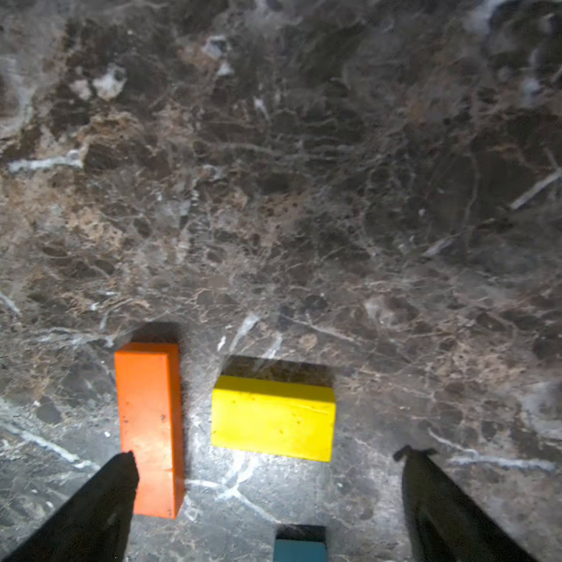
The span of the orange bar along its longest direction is 0.091 meters.
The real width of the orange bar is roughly 0.032 meters.
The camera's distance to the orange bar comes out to 0.164 meters.
